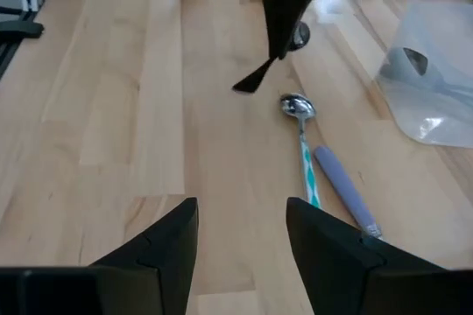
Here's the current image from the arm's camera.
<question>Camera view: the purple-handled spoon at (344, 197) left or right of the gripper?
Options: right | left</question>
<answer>right</answer>
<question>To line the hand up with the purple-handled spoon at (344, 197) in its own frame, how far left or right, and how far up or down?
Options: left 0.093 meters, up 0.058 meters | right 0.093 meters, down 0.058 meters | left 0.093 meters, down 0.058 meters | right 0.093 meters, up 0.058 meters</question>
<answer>right 0.093 meters, down 0.058 meters</answer>
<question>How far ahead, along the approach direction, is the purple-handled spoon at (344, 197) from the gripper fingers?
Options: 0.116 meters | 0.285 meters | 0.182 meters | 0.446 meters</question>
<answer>0.116 meters</answer>
